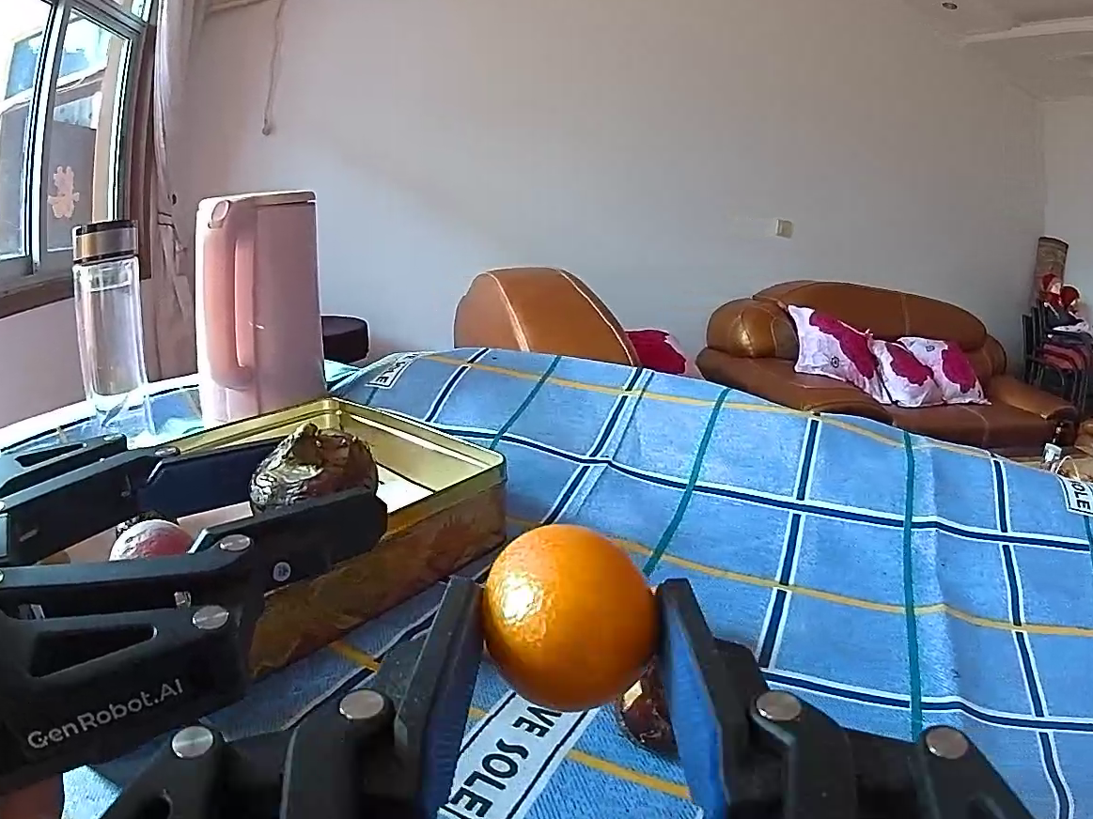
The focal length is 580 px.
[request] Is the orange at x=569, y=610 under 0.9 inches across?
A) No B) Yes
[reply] A) No
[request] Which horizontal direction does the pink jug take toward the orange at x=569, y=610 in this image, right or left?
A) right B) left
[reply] A) right
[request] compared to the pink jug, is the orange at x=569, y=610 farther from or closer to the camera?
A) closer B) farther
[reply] A) closer
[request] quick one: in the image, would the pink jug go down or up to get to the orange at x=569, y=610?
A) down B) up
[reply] A) down
